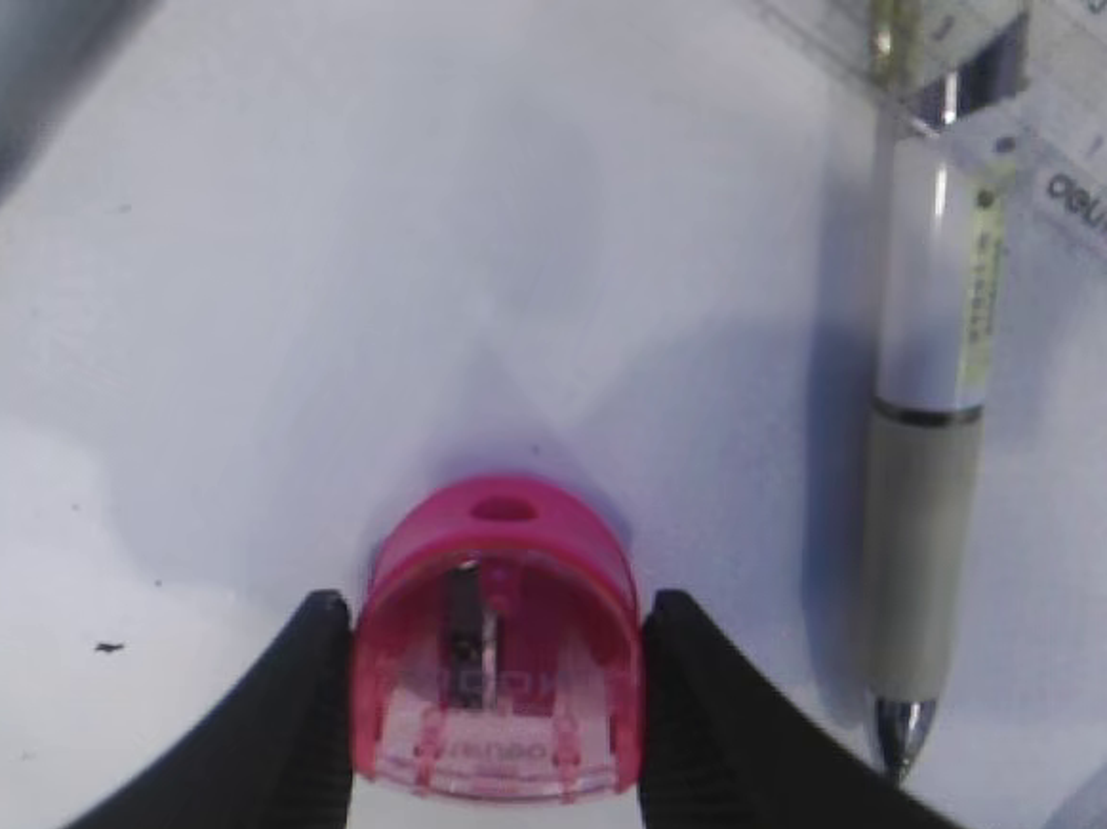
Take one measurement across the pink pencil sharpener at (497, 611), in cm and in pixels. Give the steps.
Physical span ≈ 4.0 cm
Opposite edges: (497, 477), (497, 799)
Span in the image = 799 - 477 = 322 px
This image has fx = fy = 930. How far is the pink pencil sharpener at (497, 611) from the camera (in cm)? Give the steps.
Depth = focal length * physical span / span in the image = 930 * 4.0 / 322 = 11.6 cm
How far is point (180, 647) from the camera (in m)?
0.13
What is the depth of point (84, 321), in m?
0.12
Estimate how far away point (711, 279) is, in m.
0.11
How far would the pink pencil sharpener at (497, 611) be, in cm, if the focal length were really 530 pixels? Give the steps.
Depth = focal length * physical span / span in the image = 530 * 4.0 / 322 = 6.6 cm
